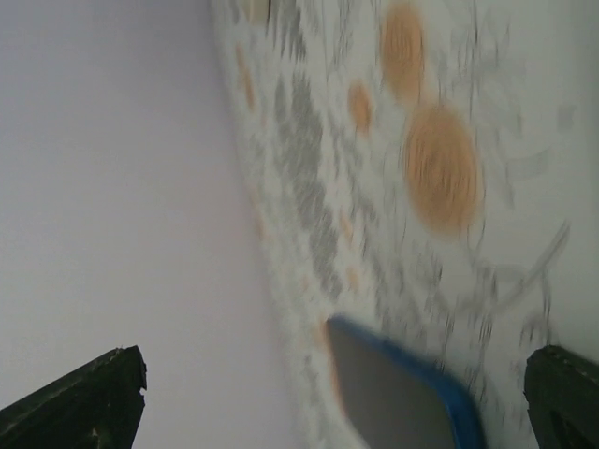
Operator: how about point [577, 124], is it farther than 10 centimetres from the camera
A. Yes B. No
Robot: B
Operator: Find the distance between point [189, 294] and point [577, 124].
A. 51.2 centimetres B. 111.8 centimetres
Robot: A
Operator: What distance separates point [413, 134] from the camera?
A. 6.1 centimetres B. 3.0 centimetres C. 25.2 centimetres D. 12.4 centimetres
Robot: D
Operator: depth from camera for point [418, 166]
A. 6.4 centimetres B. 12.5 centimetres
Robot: B
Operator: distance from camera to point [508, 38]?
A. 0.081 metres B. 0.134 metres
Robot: A
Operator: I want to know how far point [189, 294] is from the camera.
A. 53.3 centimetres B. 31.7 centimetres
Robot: A
